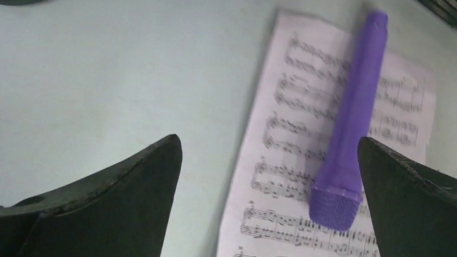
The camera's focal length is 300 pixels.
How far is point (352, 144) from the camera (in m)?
0.29
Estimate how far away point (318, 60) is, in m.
0.33
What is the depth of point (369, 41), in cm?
32.0
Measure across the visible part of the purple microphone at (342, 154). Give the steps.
Real size ~ 20.8 cm
Edge pixels: (331, 228), (361, 29)
Size in the image = sqrt((361 - 331)**2 + (228 - 29)**2) = 201 px
